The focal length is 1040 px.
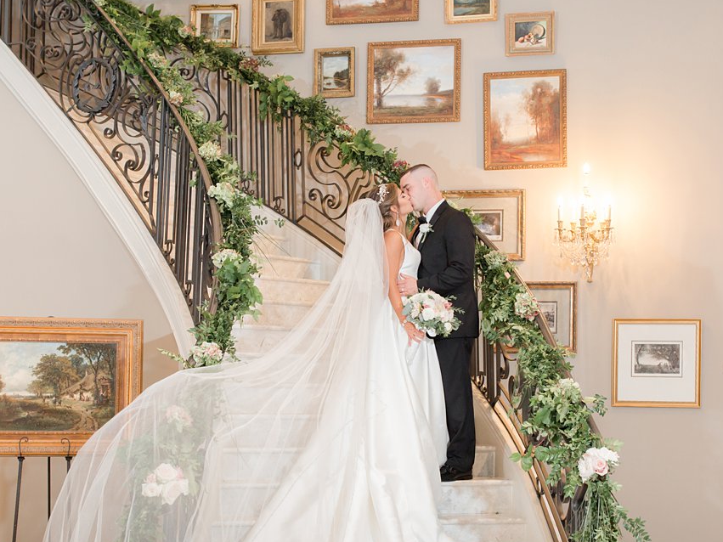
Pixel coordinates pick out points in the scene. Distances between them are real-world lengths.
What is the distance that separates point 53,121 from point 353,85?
9.51ft

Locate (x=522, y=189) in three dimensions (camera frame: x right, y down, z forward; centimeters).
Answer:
(137, -69, 899)

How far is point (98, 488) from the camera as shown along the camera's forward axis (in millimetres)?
4547

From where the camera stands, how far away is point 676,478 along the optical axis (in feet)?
28.1

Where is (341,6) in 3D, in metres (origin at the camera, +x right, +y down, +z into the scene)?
(-0.18, -2.38, 9.49)

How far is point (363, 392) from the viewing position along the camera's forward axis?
5.25 m

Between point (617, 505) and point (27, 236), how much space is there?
4.55m

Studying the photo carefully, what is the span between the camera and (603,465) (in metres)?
5.06

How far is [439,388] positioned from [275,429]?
1.20 m

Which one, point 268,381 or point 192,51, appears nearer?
point 268,381

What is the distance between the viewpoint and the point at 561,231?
28.8 ft

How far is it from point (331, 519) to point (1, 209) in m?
3.80

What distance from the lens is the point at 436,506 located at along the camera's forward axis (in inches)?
210

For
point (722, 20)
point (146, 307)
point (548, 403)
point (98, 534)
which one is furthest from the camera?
point (722, 20)

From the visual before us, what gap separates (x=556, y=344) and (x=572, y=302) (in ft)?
9.62

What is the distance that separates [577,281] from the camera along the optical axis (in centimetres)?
881

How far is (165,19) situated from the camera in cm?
926

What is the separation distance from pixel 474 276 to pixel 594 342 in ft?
9.50

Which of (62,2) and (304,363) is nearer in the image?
(304,363)

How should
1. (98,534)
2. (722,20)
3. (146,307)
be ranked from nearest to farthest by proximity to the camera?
(98,534), (146,307), (722,20)

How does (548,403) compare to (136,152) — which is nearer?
(548,403)

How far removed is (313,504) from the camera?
16.6ft

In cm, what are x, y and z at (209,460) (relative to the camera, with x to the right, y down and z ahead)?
(-70, 87, 476)
